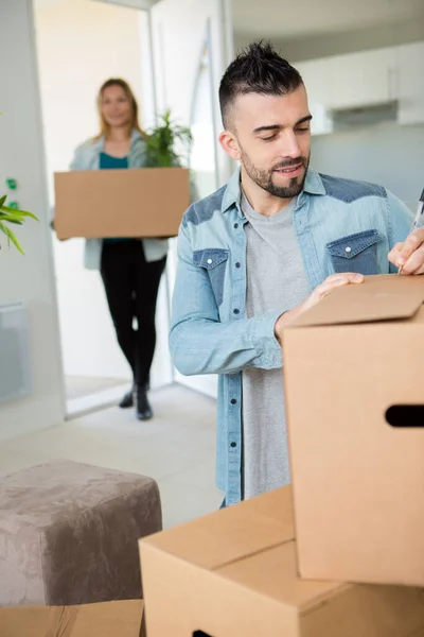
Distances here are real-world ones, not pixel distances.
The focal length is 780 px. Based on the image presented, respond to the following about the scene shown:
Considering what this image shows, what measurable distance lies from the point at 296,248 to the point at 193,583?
775mm

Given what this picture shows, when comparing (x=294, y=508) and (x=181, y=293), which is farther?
(x=181, y=293)

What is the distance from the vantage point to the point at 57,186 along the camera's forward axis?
3.54m

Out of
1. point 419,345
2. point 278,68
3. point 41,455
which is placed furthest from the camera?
point 41,455

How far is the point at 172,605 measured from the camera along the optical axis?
80 cm

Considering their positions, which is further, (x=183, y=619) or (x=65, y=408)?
(x=65, y=408)

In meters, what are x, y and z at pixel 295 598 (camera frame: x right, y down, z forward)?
(0.07, 0.25, 0.69)

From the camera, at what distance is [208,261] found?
4.75 ft

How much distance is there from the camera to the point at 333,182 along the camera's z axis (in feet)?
4.81

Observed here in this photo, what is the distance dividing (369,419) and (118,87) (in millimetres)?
3240

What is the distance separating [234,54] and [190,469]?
6.34 ft

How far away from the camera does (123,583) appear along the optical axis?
5.74 ft

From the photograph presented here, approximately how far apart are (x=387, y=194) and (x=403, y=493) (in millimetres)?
849

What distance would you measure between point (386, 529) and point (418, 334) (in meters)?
0.18

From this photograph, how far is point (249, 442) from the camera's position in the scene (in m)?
1.42

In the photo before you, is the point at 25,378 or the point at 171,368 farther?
the point at 171,368

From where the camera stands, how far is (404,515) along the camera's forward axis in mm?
688

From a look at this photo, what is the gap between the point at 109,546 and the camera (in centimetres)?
174

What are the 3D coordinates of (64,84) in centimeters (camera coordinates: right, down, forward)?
(-94, -148, 493)

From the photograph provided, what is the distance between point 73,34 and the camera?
4879 mm

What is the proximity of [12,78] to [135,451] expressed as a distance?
6.01 ft

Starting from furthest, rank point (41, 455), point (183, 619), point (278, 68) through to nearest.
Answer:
point (41, 455) → point (278, 68) → point (183, 619)

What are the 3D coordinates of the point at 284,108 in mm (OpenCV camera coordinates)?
(123, -354, 1313)
